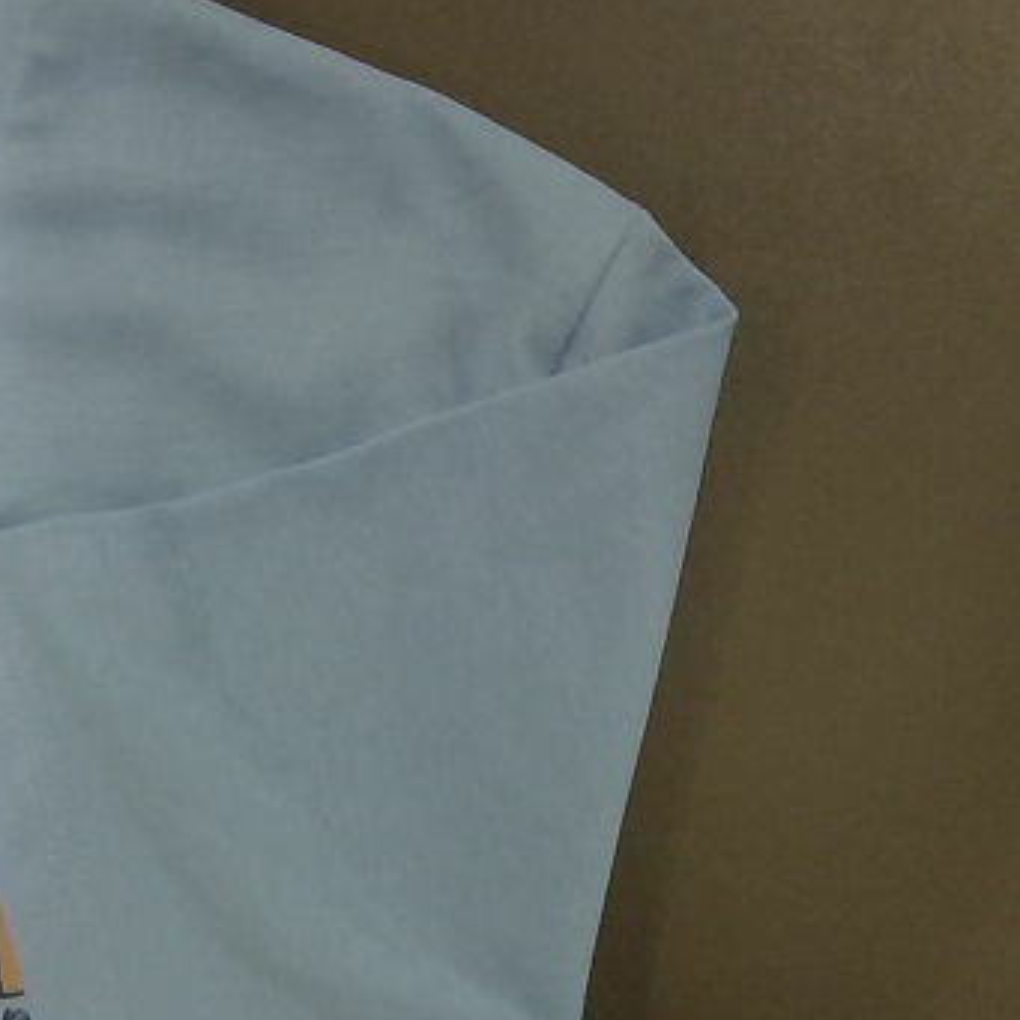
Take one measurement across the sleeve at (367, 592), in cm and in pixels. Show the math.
True size ≈ 13.8 cm
Endpoints: (37, 519), (659, 658)
Apparent size = √((659 − 37)² + (658 − 519)²) = 637 px
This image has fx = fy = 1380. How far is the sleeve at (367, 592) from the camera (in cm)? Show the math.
Distance = focal length × true size / apparent size = 1380 × 13.8 / 637 = 29.9 cm
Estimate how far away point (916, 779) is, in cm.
27.9
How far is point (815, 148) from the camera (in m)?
0.283
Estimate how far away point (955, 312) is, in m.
0.279
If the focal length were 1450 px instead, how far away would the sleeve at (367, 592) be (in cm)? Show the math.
Distance = focal length × true size / apparent size = 1450 × 13.8 / 637 = 31.4 cm
